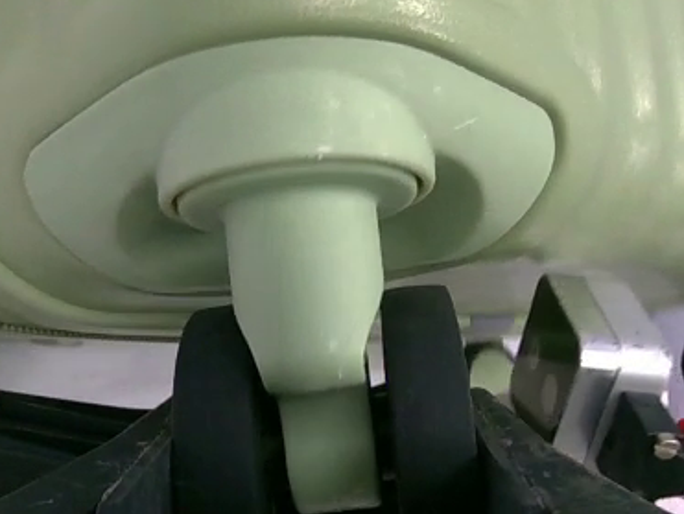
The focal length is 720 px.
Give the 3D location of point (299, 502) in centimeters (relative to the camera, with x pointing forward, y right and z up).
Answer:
(11.8, -0.7, -4.1)

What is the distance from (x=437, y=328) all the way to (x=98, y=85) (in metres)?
0.069

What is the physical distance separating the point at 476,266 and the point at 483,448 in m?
0.090

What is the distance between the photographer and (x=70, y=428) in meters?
0.187

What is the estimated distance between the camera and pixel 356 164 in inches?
4.48

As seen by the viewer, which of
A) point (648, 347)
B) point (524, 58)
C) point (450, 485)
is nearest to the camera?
point (450, 485)

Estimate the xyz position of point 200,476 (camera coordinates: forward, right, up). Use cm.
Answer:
(10.9, -2.2, -3.4)

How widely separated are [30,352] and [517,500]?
263 mm

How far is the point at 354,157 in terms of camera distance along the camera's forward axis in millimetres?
112

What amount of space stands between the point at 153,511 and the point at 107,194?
2.42 inches

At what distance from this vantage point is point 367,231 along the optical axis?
0.120m

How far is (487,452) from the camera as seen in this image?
107 mm

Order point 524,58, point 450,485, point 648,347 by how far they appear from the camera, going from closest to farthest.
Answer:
point 450,485 → point 524,58 → point 648,347

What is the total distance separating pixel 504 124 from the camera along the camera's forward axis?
0.452 feet

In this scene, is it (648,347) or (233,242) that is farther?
(648,347)

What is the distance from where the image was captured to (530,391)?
0.634 feet

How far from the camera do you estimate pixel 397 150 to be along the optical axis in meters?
0.116

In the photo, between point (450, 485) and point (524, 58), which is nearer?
point (450, 485)

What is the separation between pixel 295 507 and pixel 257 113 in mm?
65

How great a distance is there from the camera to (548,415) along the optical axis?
0.585 feet

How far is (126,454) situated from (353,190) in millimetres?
54

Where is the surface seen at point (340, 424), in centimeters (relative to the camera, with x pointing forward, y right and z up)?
(11.6, 0.0, -2.7)

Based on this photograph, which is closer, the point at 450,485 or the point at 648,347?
the point at 450,485
